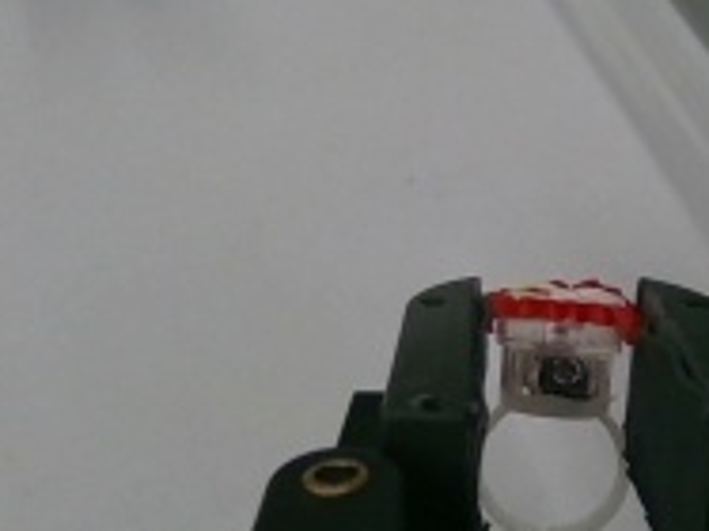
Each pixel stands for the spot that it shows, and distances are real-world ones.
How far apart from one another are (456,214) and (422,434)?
117 mm

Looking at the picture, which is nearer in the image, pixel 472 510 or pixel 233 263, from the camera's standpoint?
pixel 472 510

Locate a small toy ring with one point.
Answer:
(555,400)

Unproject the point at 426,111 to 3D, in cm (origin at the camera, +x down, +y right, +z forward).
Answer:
(-3.6, 1.7, 19.5)

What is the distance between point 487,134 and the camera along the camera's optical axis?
0.188 m

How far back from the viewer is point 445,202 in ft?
0.607

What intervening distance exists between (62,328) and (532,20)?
5.23 inches

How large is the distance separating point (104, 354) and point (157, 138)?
56 mm

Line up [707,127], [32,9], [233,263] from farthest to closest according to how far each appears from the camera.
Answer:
[32,9]
[233,263]
[707,127]

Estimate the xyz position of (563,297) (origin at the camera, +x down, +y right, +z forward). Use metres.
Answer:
(0.003, 0.022, 0.086)

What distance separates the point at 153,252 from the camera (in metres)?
0.204

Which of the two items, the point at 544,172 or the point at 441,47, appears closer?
the point at 544,172

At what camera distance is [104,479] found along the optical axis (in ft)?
0.609

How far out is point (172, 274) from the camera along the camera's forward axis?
200 mm

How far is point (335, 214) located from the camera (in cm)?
19.3

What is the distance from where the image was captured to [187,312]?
0.195 meters

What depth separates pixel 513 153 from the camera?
0.184 meters

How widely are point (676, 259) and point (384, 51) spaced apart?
8.9 centimetres
